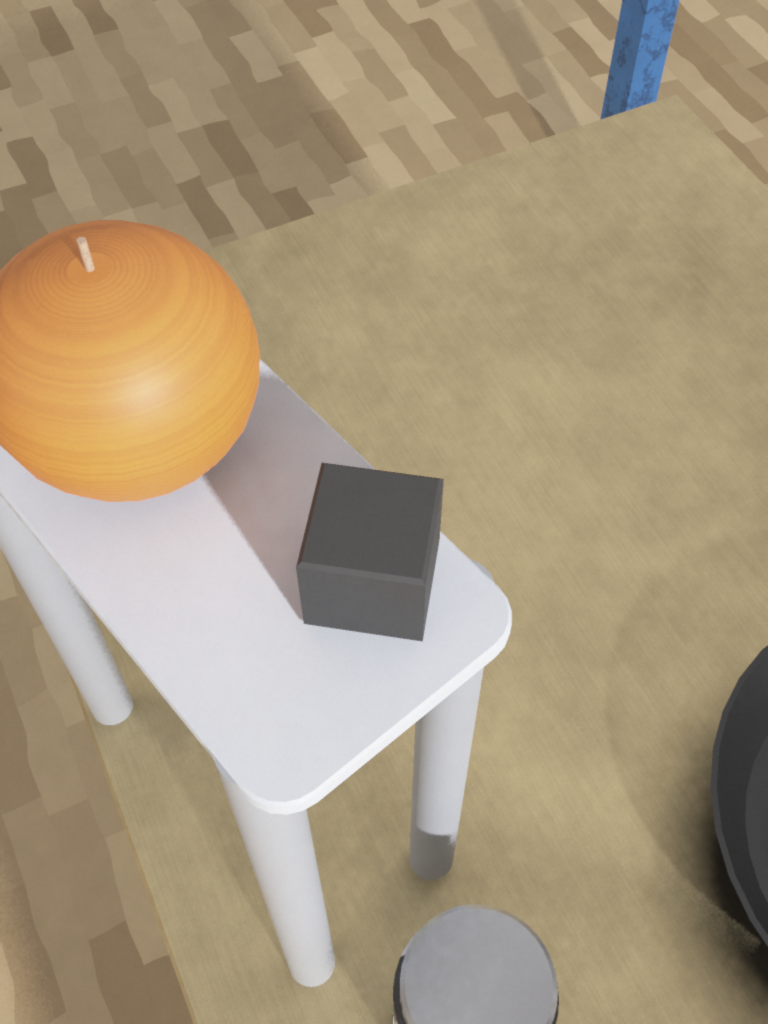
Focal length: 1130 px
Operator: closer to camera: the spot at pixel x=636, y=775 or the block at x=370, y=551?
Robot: Looks like the block at x=370, y=551.
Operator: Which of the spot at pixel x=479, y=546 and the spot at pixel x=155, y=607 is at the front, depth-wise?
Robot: The spot at pixel x=155, y=607, I think.
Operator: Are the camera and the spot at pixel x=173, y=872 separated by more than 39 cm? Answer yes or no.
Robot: Yes.
